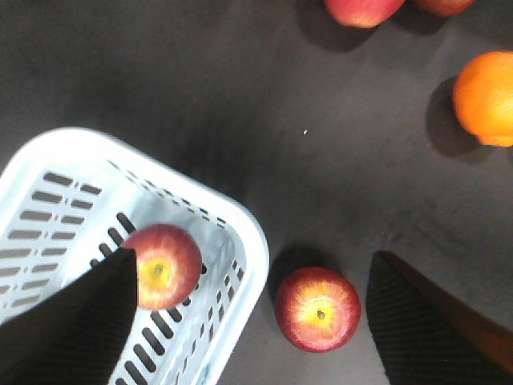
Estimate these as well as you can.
After a horizontal mirror of the image, is the dark apple found to the left or right of the orange fruit at <483, 88>? Answer: right
Claim one: the dark apple sits left of the orange fruit at <483, 88>. Claim two: the dark apple sits right of the orange fruit at <483, 88>. Which claim is false, the first claim or the second claim? Answer: the second claim
Suppose the picture is drawn on a screen starting at its bottom row. Which shows up first, the orange fruit at <483, 88> or the dark apple? Answer: the dark apple
